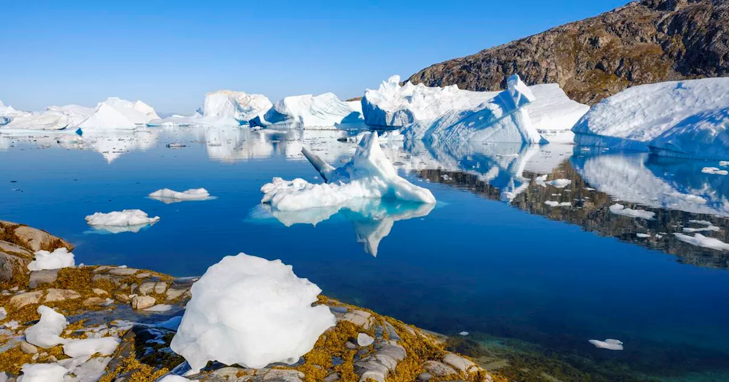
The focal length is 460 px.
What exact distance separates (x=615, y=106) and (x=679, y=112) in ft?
18.5

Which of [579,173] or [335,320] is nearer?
[335,320]

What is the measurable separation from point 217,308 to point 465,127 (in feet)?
127

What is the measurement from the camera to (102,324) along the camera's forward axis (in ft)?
17.3

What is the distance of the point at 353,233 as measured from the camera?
1244 centimetres

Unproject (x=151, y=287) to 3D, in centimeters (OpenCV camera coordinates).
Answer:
(-308, 140, 672)

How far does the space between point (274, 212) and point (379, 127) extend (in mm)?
53699

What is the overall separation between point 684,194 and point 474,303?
558 inches

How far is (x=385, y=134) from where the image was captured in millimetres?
45906

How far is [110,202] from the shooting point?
15.7m

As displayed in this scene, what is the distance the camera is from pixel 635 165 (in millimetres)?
27031

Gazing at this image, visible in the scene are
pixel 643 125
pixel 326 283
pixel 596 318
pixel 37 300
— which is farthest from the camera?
pixel 643 125

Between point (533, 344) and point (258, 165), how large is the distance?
73.4 ft

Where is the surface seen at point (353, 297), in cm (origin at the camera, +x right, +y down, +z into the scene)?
(-19, 188, 822)

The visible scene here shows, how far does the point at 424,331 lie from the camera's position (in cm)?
680

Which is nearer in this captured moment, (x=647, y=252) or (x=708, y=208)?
(x=647, y=252)

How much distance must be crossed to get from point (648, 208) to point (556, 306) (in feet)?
31.8

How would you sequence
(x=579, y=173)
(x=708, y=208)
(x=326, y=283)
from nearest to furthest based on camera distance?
1. (x=326, y=283)
2. (x=708, y=208)
3. (x=579, y=173)

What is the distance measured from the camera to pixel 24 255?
7.87 m

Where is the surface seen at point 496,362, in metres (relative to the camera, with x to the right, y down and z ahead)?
(1.73, 2.26, 6.11)

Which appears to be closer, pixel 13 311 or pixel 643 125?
pixel 13 311

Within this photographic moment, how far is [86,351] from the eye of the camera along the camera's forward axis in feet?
15.0

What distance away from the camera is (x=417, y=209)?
15.3 m
